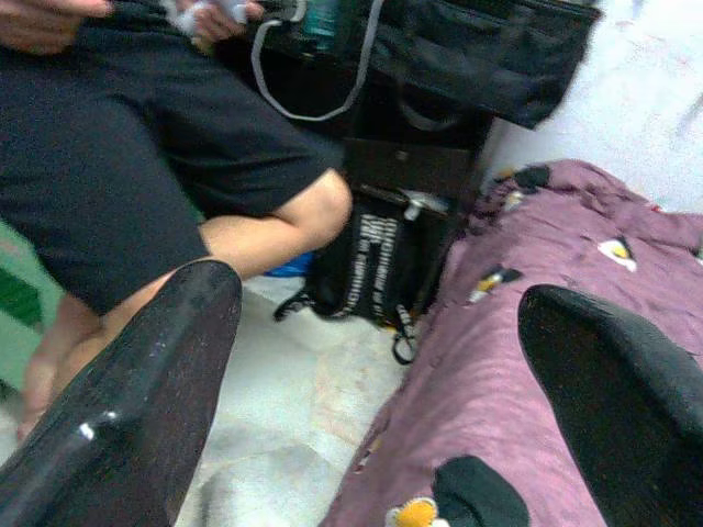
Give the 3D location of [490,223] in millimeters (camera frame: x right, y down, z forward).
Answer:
(363, -108, 1191)

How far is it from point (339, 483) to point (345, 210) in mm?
539

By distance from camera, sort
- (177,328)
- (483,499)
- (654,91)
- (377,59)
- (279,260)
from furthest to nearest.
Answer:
(654,91)
(377,59)
(279,260)
(483,499)
(177,328)

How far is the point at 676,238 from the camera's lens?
1069 mm

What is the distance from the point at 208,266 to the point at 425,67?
87.5 cm

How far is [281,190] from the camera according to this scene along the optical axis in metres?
0.724

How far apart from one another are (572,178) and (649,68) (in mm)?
299

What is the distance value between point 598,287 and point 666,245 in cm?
37.0

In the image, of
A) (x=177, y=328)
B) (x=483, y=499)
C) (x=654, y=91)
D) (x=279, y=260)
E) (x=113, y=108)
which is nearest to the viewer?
(x=177, y=328)

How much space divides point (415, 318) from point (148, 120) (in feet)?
2.852

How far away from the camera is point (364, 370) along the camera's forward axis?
3.734 feet

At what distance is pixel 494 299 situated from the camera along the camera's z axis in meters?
0.793

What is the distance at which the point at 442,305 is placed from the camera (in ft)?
3.703

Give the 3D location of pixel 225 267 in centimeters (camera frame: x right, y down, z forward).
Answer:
(-2.7, 0.1, 9.3)

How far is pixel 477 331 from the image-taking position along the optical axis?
735mm

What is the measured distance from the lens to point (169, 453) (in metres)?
0.067

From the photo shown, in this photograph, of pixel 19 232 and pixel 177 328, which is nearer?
pixel 177 328

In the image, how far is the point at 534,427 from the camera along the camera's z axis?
53.7cm

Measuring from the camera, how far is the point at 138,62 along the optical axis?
1.923ft

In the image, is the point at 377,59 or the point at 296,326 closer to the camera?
the point at 377,59

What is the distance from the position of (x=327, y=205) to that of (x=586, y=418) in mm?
703

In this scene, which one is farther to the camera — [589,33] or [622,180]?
[622,180]

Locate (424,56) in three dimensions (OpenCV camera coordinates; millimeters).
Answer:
(135, -399, 855)
